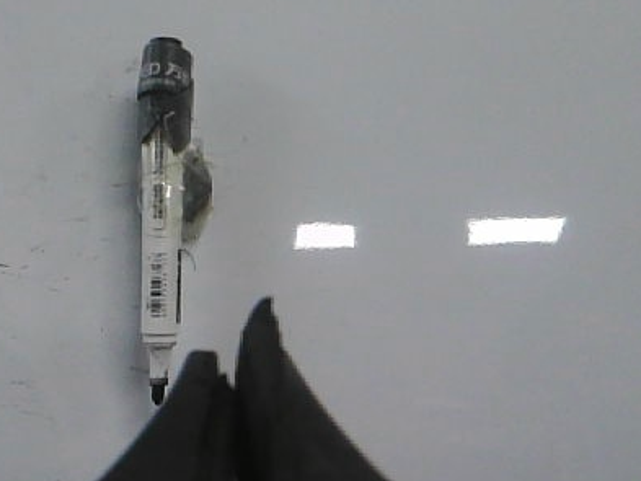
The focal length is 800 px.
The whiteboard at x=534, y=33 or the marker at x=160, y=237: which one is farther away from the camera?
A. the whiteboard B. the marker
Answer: A
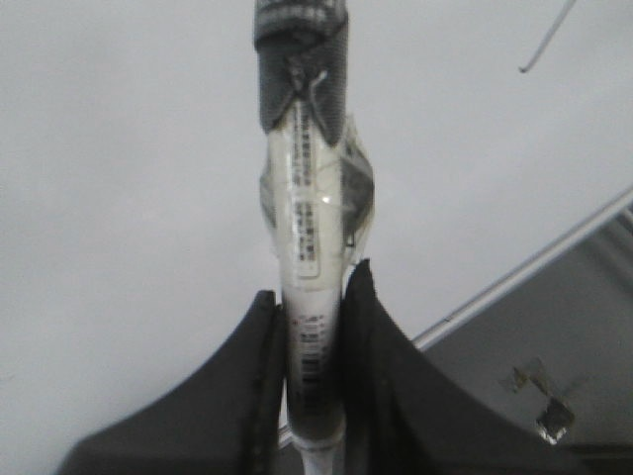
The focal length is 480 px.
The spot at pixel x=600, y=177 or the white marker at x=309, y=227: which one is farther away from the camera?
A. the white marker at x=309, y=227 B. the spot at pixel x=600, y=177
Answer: B
